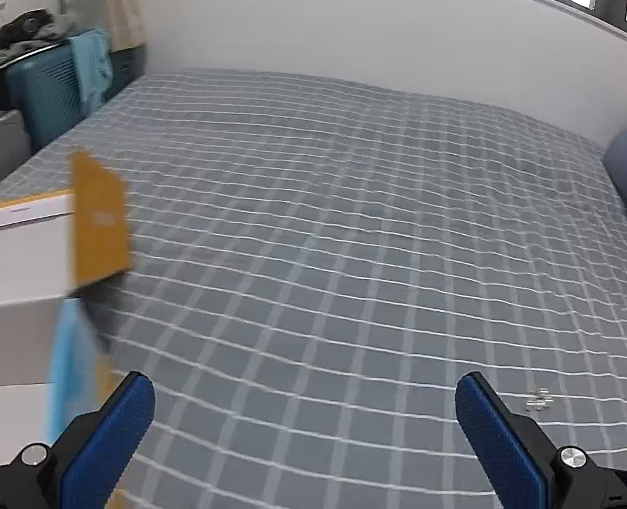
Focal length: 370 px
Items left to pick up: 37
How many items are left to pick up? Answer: There are 37 items left to pick up.
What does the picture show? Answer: A gripper's two blue-padded fingers reach over a grey checked sheet with a small shiny item on it, with open boxes on the left and a teal suitcase behind.
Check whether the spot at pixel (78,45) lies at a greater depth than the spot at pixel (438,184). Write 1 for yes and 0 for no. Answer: 1
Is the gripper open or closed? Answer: It's open.
